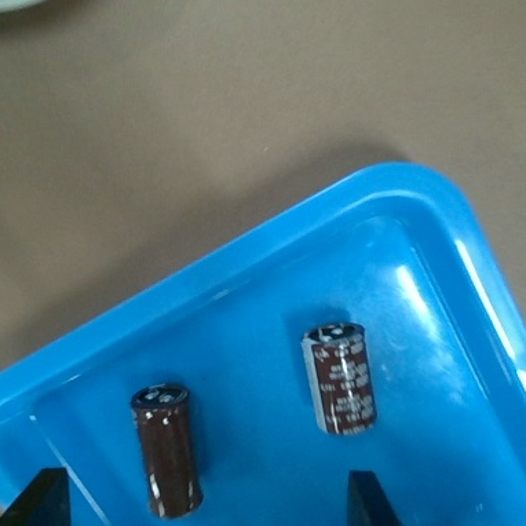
Would swinging the camera right bring the tray located at (474, 452) closer to the middle of the image?
=> Yes
To drag the tray located at (474, 452) toward the middle of the image, which side of it do you hold, left or right?
=> Left
